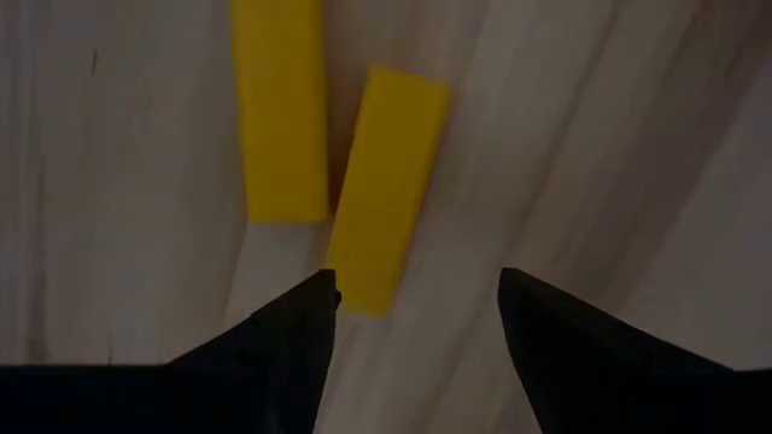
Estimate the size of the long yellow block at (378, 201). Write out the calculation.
Physical size ≈ 7.3 cm
Endpoints: (350, 307), (412, 76)
Size in pixels = √((412 − 350)² + (307 − 76)²) = 239 px
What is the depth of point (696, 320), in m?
0.144
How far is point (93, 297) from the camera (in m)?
0.143
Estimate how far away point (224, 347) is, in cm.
6.3
